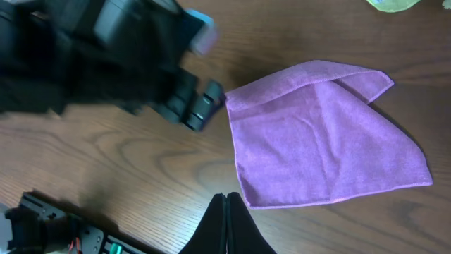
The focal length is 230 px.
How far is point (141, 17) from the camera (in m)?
0.173
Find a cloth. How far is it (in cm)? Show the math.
Location: (323, 154)
Edge pixels: (235, 148), (387, 120)
Apparent size = sqrt((387 - 235)**2 + (148 - 120)**2) = 155 px
Actual size ~ 25.0 cm
Distance = focal length * actual size / apparent size = 230 * 25.0 / 155 = 37.1 cm
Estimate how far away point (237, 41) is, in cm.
49.0
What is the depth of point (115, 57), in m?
0.182
